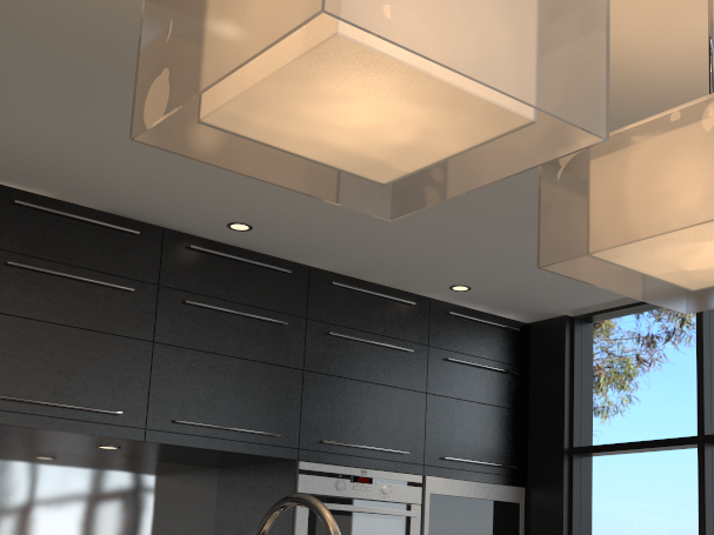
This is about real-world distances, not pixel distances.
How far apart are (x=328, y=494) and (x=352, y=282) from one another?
99 cm

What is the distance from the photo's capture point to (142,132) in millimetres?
1708

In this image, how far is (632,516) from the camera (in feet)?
15.8

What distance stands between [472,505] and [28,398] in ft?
7.33

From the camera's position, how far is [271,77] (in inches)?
61.5

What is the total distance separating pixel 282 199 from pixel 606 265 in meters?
1.78

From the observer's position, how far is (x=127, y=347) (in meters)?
4.11

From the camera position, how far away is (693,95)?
2.96 m

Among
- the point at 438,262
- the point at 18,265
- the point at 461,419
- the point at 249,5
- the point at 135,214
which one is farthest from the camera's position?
the point at 461,419

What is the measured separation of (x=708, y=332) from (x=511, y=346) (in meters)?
1.08

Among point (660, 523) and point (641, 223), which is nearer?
point (641, 223)

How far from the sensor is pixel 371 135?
173 centimetres

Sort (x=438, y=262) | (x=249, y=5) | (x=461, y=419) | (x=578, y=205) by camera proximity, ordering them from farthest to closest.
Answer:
(x=461, y=419) → (x=438, y=262) → (x=578, y=205) → (x=249, y=5)

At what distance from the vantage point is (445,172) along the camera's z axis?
6.33 ft

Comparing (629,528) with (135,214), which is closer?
(135,214)

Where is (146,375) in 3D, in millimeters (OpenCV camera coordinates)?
(-829, 429, 4134)

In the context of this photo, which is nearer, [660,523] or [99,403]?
[99,403]

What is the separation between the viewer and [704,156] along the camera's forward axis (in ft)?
6.48

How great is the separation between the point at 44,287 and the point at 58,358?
0.88ft

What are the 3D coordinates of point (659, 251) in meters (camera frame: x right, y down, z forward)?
(0.65, -0.04, 2.21)

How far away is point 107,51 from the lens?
9.66 feet

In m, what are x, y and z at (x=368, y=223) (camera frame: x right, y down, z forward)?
(0.05, -0.17, 4.16)

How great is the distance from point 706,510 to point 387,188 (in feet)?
10.1
